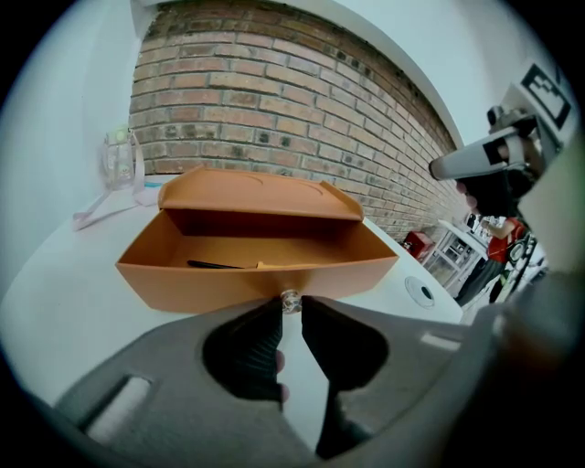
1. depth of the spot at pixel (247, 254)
16.2 cm
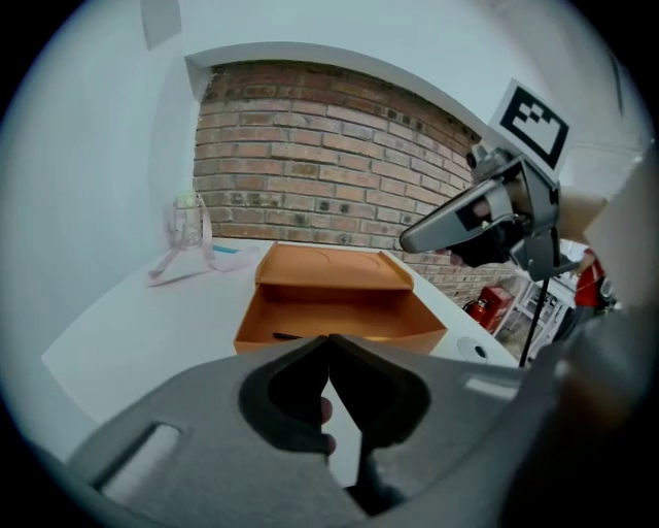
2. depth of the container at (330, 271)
24.9 cm
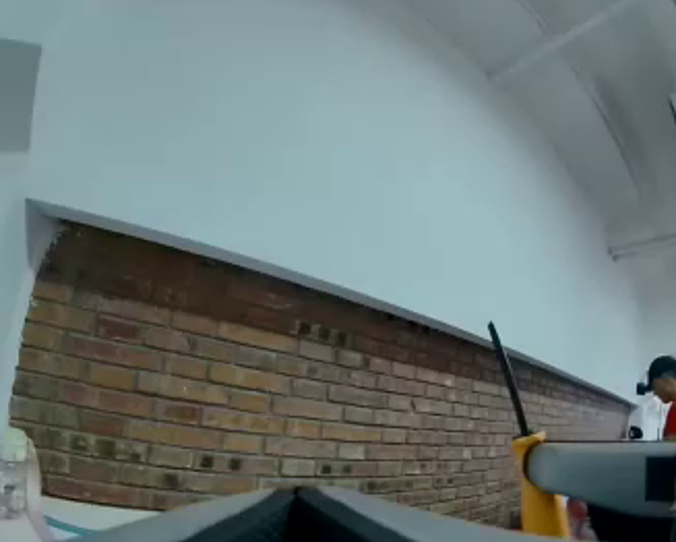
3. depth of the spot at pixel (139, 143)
61.7 cm
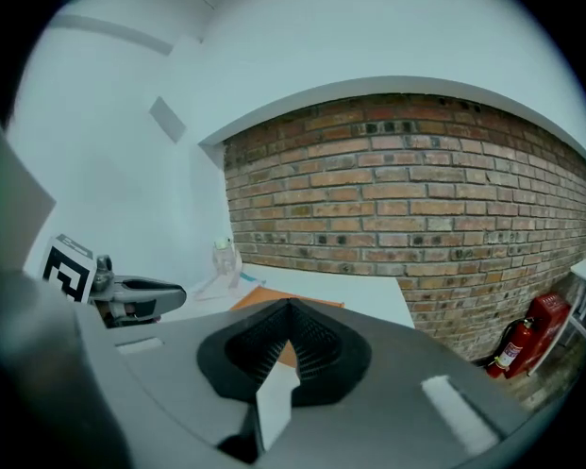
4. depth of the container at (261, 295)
36.4 cm
